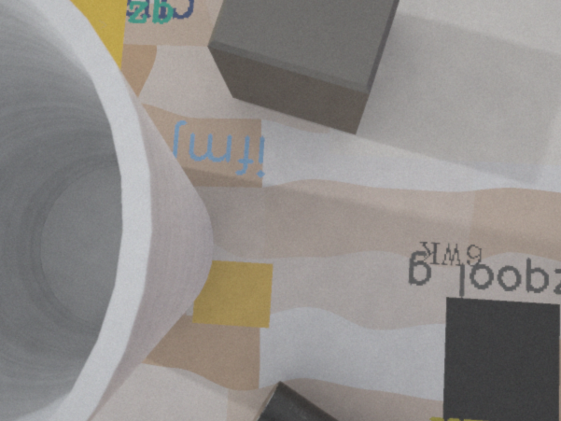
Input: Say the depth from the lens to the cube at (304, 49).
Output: The depth of the cube at (304, 49) is 10.1 cm.
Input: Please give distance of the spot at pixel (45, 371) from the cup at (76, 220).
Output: A straight line from the spot at pixel (45, 371) to the cup at (76, 220) would be 4.7 cm long.
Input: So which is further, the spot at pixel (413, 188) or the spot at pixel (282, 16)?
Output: In this photo, of the spot at pixel (413, 188) and the spot at pixel (282, 16), the more distant one is the spot at pixel (413, 188).
